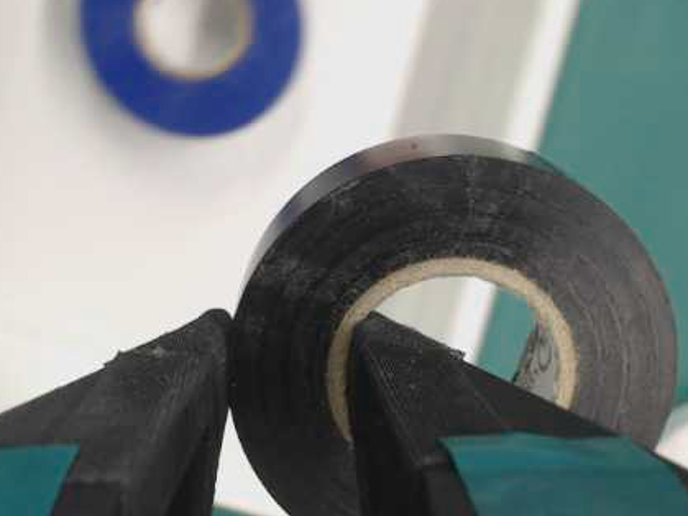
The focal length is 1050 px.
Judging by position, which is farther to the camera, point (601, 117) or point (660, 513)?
point (601, 117)

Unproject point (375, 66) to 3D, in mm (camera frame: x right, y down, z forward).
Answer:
(11, -67, 369)

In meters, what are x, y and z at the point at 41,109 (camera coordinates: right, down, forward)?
(-0.106, -0.052, 0.363)

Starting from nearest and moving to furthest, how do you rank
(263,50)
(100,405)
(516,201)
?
(100,405) < (516,201) < (263,50)

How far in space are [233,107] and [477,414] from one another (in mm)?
249

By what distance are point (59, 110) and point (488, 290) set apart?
0.16m

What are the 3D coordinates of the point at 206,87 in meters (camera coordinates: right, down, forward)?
(-0.046, -0.056, 0.347)

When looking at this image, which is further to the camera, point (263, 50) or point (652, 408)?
point (263, 50)

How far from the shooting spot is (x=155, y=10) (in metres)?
0.35

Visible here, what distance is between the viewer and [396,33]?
1.210 feet

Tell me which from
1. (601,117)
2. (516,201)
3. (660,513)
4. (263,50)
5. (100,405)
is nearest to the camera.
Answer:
(660,513)

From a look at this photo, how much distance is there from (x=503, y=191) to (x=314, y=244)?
27 millimetres

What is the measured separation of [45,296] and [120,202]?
0.04m

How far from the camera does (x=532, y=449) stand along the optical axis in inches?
3.83

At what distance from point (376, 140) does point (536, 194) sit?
0.759 ft

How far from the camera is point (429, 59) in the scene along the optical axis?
370 millimetres

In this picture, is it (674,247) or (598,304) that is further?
(674,247)

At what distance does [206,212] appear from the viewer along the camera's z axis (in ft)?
1.21

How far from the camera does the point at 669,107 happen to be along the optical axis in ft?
1.23

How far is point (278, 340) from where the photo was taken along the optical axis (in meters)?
0.15

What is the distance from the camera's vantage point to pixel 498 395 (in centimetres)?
11.7

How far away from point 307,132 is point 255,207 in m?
0.03

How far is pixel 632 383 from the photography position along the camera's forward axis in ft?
0.49
